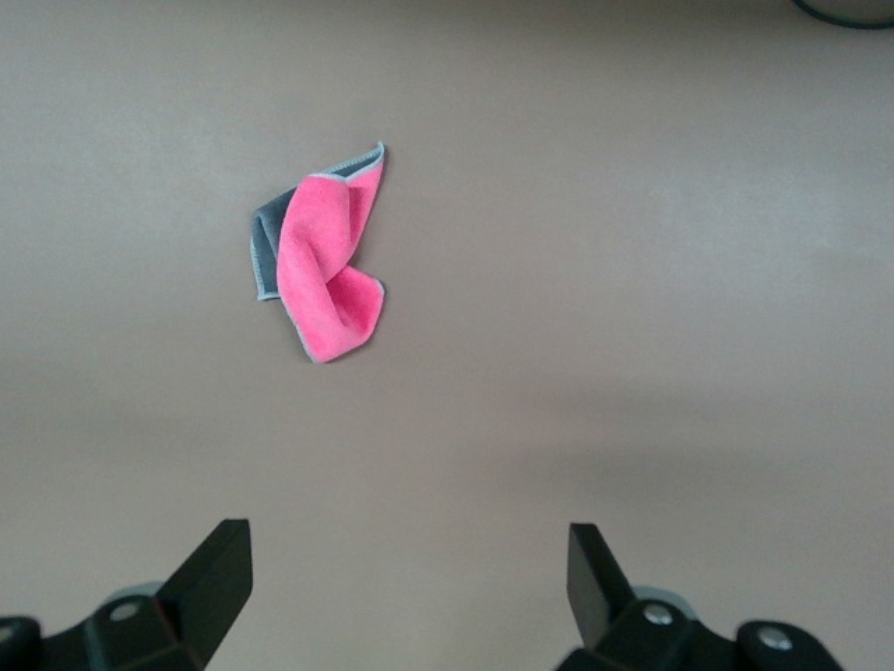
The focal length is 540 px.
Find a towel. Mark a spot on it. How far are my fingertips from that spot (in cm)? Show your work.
Where the fingertips would meet: at (414, 534), depth ≈ 16.4 cm
Towel: at (309, 229), depth ≈ 51.6 cm
Ahead = object depth - fingertip depth = 51.6 - 16.4 = 35.2 cm
Right of the fingertips ≈ -12.4 cm
Down from the fingertips ≈ -16.3 cm
Distance = √(ahead² + right² + down²) = √(35.2² + (-12.4)² + (-16.3)²) = 40.7 cm
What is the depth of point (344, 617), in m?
0.628
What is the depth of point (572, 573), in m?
0.141
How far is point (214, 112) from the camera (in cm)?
53.6
